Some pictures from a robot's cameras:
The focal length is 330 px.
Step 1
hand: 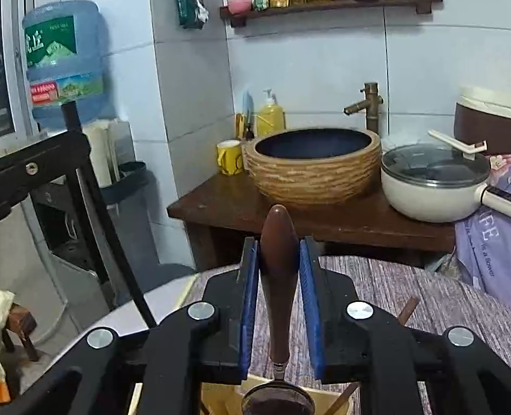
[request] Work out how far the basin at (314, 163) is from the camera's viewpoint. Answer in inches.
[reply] 30.2
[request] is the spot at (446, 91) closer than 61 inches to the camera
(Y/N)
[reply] Y
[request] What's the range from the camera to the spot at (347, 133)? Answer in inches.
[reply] 39.5
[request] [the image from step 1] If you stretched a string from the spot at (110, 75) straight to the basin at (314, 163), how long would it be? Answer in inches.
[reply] 28.4
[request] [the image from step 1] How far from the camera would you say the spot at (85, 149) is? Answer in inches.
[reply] 5.7
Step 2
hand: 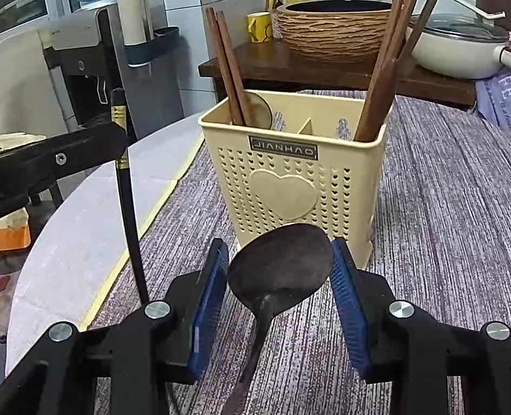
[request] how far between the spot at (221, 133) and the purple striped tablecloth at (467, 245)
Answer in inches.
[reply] 10.8
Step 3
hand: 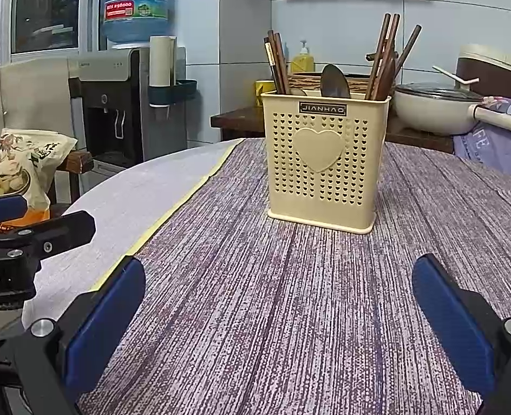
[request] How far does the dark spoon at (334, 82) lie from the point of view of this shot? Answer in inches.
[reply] 14.7
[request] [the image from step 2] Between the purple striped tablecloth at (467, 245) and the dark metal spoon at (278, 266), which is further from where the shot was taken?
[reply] purple striped tablecloth
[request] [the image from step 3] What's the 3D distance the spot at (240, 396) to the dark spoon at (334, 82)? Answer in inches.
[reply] 13.6
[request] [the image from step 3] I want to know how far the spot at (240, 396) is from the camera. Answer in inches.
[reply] 7.5
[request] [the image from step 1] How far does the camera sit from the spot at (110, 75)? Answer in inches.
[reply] 37.8
